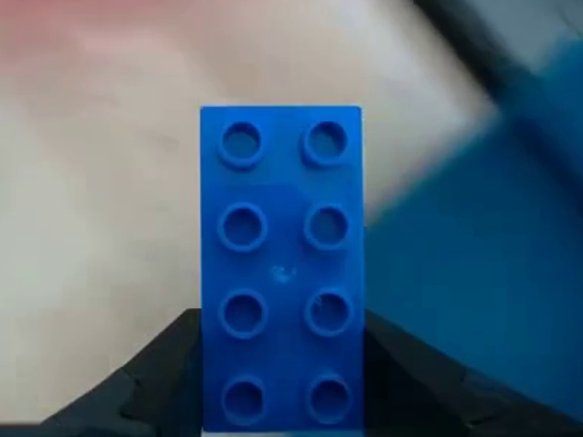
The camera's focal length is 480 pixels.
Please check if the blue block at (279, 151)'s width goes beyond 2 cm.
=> Yes
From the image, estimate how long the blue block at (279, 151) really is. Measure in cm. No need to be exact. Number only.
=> 6
